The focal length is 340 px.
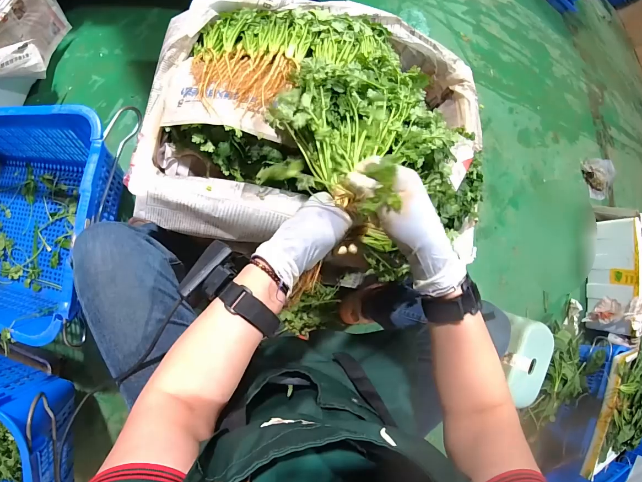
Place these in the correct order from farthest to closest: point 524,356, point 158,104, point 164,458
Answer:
point 524,356, point 158,104, point 164,458

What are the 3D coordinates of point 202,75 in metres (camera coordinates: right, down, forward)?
(-0.166, -0.254, 0.446)

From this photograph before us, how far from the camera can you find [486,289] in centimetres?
94.5

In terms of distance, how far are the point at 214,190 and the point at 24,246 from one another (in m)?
0.641

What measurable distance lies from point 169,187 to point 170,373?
0.970ft

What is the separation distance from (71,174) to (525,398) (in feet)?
4.603

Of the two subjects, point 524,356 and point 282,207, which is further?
point 524,356

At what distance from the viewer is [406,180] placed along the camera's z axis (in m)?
0.308

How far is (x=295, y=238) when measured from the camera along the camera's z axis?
33.0cm

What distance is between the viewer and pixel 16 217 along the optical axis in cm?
63.8

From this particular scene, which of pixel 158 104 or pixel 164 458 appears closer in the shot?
pixel 164 458

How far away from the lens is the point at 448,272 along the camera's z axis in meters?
0.305

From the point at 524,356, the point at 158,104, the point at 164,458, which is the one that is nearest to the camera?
the point at 164,458

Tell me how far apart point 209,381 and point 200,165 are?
0.363m

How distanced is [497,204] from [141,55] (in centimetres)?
116.3

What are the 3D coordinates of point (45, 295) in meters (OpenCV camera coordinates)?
(-0.677, 0.118, 0.631)

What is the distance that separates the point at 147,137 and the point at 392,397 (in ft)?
1.731

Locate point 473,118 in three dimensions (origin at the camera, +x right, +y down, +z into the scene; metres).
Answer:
(0.314, -0.250, 0.610)

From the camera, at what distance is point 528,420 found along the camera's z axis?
90.9cm

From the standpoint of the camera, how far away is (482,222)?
0.972m

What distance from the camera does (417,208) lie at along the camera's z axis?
0.991 feet

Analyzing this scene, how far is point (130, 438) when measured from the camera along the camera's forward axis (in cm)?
19.5

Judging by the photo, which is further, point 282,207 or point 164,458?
point 282,207
